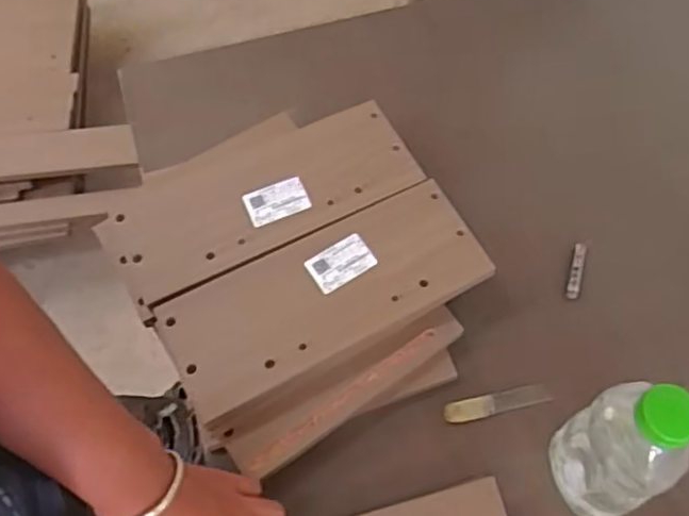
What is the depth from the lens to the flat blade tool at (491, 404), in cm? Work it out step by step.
Opposite edges: (443, 416), (548, 390)
Real size across the line of sight ~ 10.5 cm
Size in the image = sqrt((548 - 443)**2 + (416 - 390)**2) = 108 px
Focal length ~ 680 px
Distance = focal length * real size / size in the image = 680 * 10.5 / 108 = 66.1 cm
